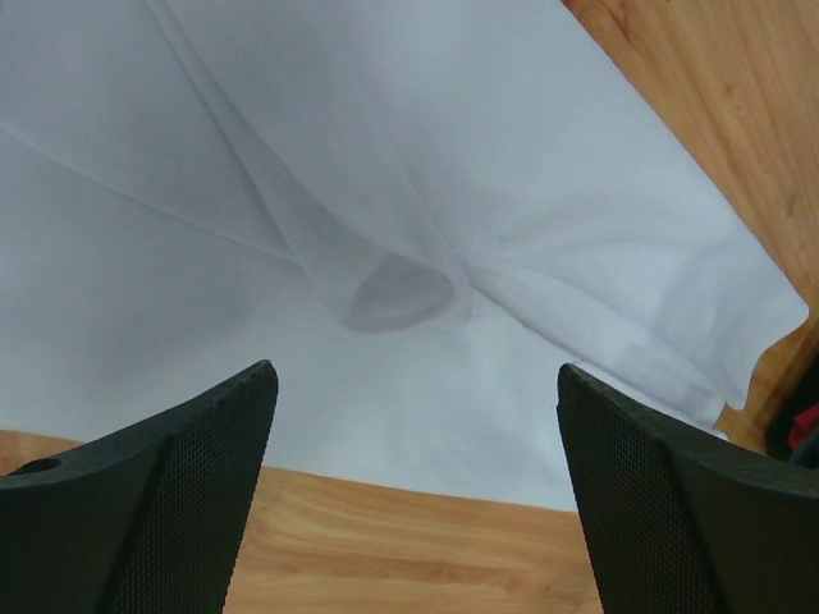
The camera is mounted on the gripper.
From the end effector fingertips to the white cloth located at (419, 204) it is 8.7 cm.
